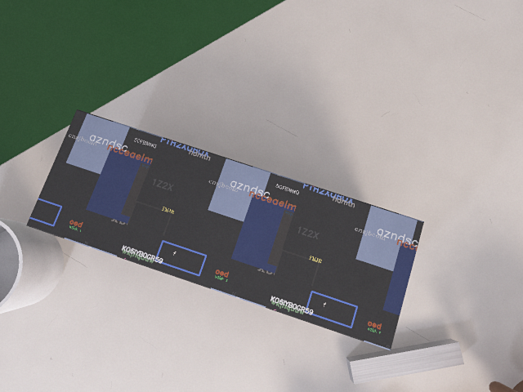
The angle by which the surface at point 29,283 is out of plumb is 1°.
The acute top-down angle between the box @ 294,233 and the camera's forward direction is 72°.
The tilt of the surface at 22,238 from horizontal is 90°.
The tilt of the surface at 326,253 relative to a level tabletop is 0°.
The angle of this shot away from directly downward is 9°.
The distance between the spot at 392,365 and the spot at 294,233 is 152 millimetres.
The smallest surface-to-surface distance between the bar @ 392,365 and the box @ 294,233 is 26 millimetres.
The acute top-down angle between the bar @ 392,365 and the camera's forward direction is 80°.
